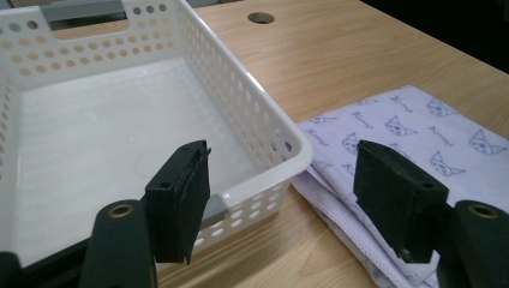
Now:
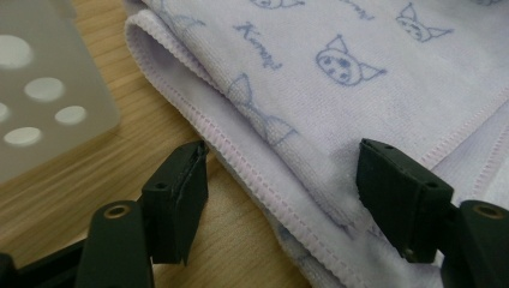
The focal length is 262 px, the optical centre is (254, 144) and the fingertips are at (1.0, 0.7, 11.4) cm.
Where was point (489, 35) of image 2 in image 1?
[489, 175]
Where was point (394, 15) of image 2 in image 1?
[428, 158]
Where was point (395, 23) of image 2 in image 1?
[429, 163]
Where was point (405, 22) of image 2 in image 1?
[435, 163]
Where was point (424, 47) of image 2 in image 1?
[448, 179]
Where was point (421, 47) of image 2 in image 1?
[446, 179]
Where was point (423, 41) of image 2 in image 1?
[447, 176]
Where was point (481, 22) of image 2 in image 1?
[485, 166]
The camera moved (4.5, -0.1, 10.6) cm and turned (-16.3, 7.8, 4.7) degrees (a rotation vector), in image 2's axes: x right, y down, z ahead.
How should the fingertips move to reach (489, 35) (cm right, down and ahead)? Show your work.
Match in image 1: (489, 175)
Lens distortion: small
Without the rotation = (489, 175) rotated by (16.3, -7.8, -4.7) degrees = (433, 84)
Disparity in x = 433 - 489 = -56 px
Pixels from centre = 433 - 254 = 179 px
Depth = (focal length * move right - pixels from centre * move ahead) / disparity = (262 * 4.5 - 179 * 10.6) / (-56) = (1179 - 1897.4) / (-56) = -718.4 / (-56) = 12.8 cm
Right of the camera = (x - centre x) * depth / focal length = (489 - 254) * 12.8 / 262 = 11.5 cm
Down from the camera = (y - centre y) * depth / focal length = (35 - 144) * 12.8 / 262 = -5.3 cm
Offset = (right, down, depth) - fingertips = (11.5, -5.3, 12.8) - (1.0, 0.7, 11.4) = (10.5, -6.0, 1.4) cm
Between the fingers? no
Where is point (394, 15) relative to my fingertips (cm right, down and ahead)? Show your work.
Match in image 1: (428, 158)
Lens distortion: small
Without the rotation = (428, 158) rotated by (16.3, -7.8, -4.7) degrees = (383, 72)
Disparity in y = 72 - 15 = 57 px
Pixels from centre = 72 - 144 = -72 px
Depth = (focal length * move down - pixels from centre * move ahead) / disparity = (262 * (-0.1) - (-72) * 10.6) / 57 = (-26.2 - (-763.2)) / 57 = 737 / 57 = 12.9 cm
Right of the camera: about 7.0 cm
Down from the camera: about -6.5 cm
Offset = (right, down, depth) - fingertips = (7.0, -6.5, 12.9) - (1.0, 0.7, 11.4) = (6.0, -7.2, 1.5) cm
Between the fingers? no
